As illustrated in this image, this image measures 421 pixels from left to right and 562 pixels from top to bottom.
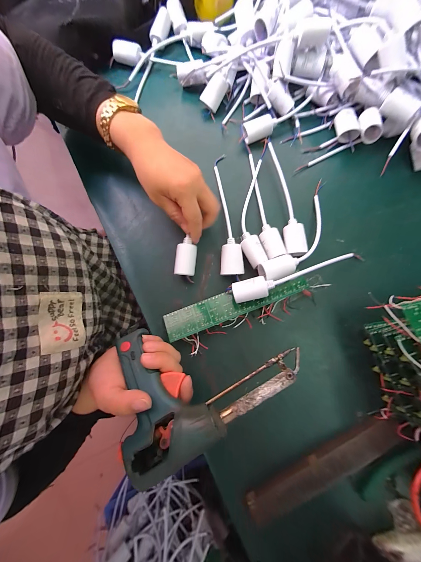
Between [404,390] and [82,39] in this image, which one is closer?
[404,390]

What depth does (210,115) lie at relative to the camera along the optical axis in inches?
13.91

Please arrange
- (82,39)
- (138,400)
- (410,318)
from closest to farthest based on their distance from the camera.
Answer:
1. (138,400)
2. (410,318)
3. (82,39)

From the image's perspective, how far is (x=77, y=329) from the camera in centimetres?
21.4

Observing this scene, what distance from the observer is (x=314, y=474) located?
0.24 m

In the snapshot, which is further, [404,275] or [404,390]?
[404,275]

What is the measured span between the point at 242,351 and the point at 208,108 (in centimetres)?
40.0

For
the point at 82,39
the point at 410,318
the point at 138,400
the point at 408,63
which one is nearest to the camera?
the point at 138,400

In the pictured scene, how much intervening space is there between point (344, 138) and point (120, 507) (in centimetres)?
92.3

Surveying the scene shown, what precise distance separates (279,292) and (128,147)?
0.866 feet

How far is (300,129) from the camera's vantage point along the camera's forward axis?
0.34 m

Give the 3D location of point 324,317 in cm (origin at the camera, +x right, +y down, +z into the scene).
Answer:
(16.2, 5.3, 29.0)

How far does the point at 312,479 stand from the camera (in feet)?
0.78

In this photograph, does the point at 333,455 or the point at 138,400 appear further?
the point at 333,455

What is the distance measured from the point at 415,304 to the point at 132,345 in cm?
31.1

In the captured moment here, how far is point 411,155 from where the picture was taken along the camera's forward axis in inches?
12.70

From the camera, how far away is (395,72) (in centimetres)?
28.0

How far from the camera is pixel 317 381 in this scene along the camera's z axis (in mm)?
276

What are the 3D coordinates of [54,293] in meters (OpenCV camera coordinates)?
(-0.156, 0.012, 0.203)

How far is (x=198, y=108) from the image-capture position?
36.0 cm

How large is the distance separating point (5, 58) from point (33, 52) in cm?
3.3

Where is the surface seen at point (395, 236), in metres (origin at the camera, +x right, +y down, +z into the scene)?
(0.282, -0.067, 0.309)

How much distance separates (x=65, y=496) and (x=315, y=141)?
1802mm
